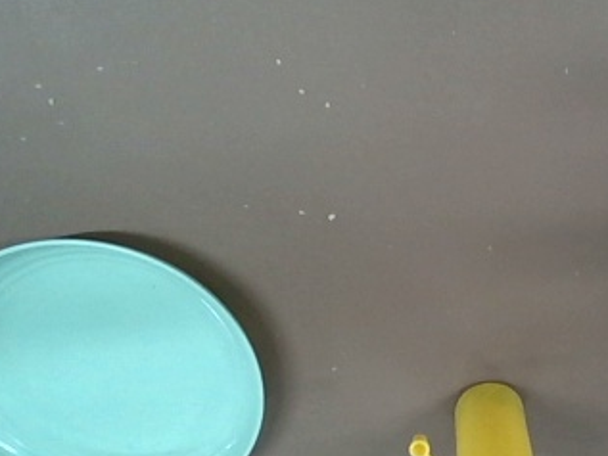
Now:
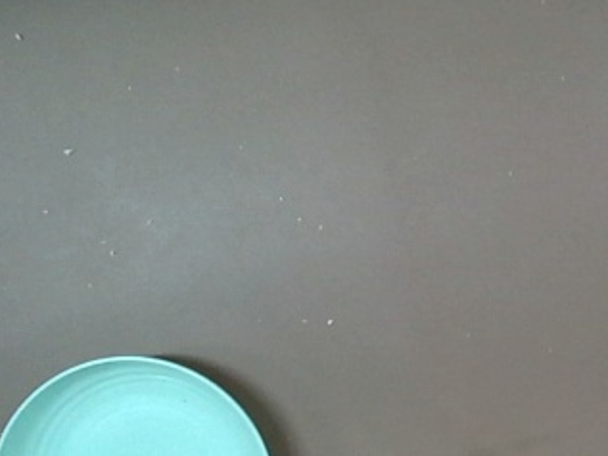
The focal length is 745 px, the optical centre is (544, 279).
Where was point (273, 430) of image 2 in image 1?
[260, 329]
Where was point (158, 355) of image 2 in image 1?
[120, 237]
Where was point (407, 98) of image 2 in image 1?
out of view
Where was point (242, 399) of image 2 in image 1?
[224, 295]
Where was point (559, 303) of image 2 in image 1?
[596, 225]
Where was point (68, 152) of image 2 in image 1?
out of view
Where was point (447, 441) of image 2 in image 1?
[453, 353]
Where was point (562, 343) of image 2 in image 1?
[592, 268]
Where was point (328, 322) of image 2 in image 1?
[329, 216]
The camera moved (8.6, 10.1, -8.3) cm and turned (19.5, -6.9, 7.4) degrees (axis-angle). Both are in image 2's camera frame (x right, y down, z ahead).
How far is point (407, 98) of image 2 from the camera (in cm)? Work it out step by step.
Match in image 1: out of view, so can't triangulate
Depth ~ 53.4 cm
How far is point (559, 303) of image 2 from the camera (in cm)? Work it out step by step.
Match in image 1: (596, 225)
Lens distortion: small
Corrected for the turn = (596, 225) rotated by (-19.5, 6.9, -7.4) degrees = (700, 472)
Shift in y = 472 - 303 = 169 px
Pixels from centre = 472 - 279 = 193 px
Depth = (focal length * move down - pixels from centre * move ahead) / shift = (745 * 10.1 - 193 * (-8.3)) / 169 = (7524.5 - (-1601.9)) / 169 = 9126.4 / 169 = 54.0 cm
